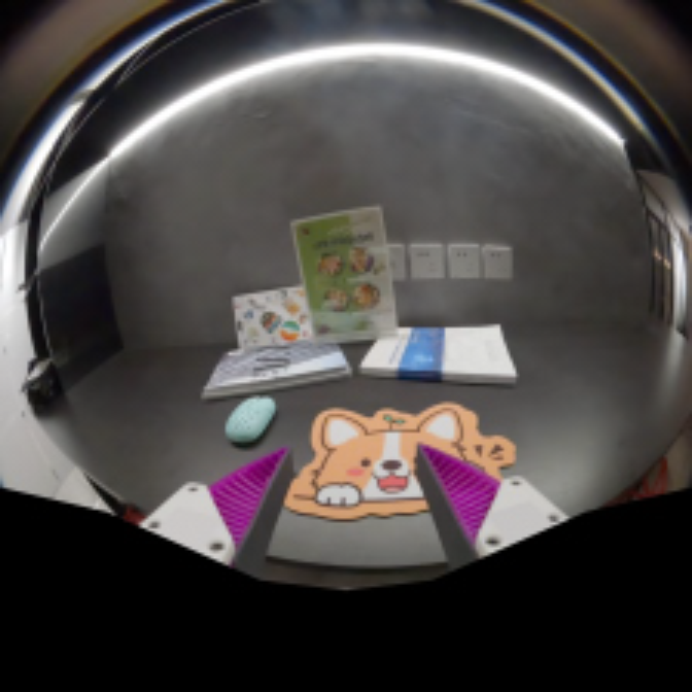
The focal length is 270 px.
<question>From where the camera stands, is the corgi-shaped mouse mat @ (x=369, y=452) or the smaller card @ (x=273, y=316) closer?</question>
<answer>Looks like the corgi-shaped mouse mat.</answer>
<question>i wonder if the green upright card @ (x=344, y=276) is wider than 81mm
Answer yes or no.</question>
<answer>Yes.</answer>
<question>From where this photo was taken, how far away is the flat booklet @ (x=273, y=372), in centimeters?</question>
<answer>The depth is 53.8cm.</answer>
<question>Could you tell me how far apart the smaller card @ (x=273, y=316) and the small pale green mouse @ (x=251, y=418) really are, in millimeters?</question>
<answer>Looks like 388mm.</answer>
